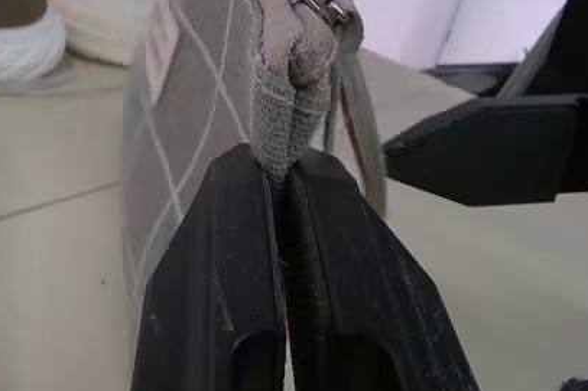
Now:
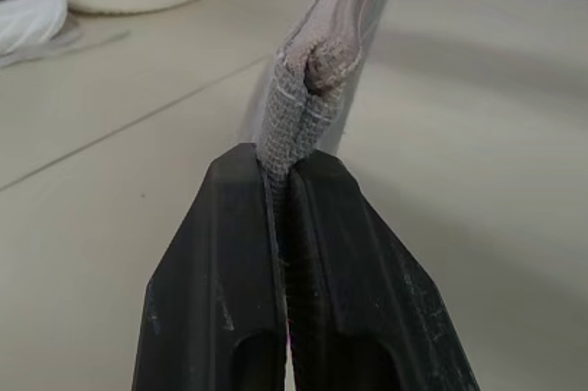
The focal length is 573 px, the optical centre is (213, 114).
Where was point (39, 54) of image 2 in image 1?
[24, 90]
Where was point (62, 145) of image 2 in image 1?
[21, 196]
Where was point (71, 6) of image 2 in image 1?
[69, 47]
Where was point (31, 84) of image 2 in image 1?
[6, 121]
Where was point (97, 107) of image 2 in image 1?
[69, 161]
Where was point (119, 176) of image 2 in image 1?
[72, 246]
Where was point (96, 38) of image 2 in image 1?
[87, 85]
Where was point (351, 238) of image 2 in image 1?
on the gripper
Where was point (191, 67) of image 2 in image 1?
hidden
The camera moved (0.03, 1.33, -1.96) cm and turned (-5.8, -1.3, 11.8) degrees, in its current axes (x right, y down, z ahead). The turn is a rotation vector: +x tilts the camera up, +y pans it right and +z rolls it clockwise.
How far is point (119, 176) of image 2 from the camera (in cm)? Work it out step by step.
Same point in image 1: (72, 246)
Lens distortion: small
Corrected for the turn = (72, 246) rotated by (5.8, 1.3, -11.8) degrees = (112, 210)
Disparity in y = 210 − 176 = 34 px
Pixels from centre = 210 − 114 = 96 px
Depth = (focal length × move down − pixels from centre × move ahead) ÷ disparity = (573 × 1.33 − 96 × (-1.96)) ÷ 34 = (762.09 − (-188.16)) ÷ 34 = 950.25 ÷ 34 = 27.9 cm
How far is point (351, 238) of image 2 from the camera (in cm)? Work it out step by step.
Same point in image 1: it moves with the camera, so can't triangulate
Depth ≈ 6.8 cm
